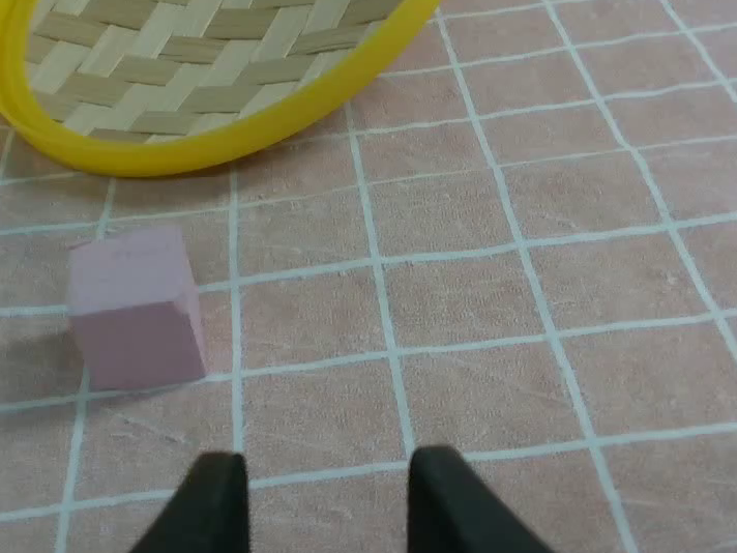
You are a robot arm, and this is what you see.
What is the direct line distance between pixel (266, 272) and pixel (725, 187)?
(1) 8 cm
(2) 16 cm
(2) 16 cm
Is pixel (725, 187) less than 19 cm away from where the picture was taken?
(1) Yes
(2) No
(2) No
Pixel (65, 123) is further than pixel (470, 241) by how much?
(1) 6 cm
(2) 13 cm
(3) 25 cm
(1) 6 cm
Is it more than 21 cm from the camera to pixel (23, 109)?
(1) Yes
(2) No
(1) Yes
Depth ordering question: pixel (472, 230) in front of pixel (518, 533) relative to the camera?
(1) No
(2) Yes
(1) No
What's the distance to pixel (266, 272) from the camera position?
(1) 32 cm
(2) 57 cm
(1) 32 cm
